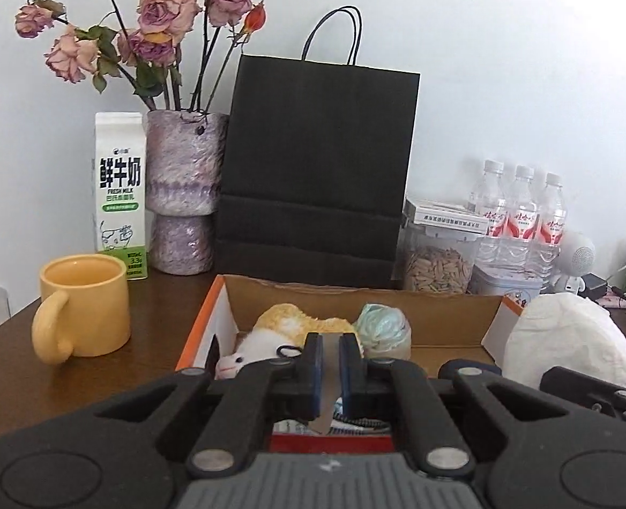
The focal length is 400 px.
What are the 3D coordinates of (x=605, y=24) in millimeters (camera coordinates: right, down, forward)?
(573, -452, 533)

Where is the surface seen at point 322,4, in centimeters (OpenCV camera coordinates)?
(1.2, -40.8, 56.2)

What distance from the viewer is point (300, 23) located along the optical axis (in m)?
0.57

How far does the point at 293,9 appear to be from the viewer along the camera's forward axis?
0.57m

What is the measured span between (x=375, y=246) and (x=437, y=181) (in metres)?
0.18

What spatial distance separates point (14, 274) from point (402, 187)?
2.694 ft

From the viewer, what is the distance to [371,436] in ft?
0.66

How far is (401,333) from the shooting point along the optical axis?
38.0 cm

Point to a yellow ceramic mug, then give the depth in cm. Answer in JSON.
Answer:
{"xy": [85, 313], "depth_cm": 32.8}

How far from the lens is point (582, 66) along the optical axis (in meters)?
0.56

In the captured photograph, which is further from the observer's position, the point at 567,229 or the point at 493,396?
the point at 567,229

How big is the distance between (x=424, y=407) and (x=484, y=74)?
0.66m

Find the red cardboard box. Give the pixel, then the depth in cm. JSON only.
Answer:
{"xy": [447, 316], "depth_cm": 43.5}

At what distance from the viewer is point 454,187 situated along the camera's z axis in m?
0.64

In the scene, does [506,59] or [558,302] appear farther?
[506,59]

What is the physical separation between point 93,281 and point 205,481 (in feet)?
1.33

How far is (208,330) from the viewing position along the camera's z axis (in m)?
0.32

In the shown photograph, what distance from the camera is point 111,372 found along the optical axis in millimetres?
329

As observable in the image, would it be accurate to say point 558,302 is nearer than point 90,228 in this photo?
Yes
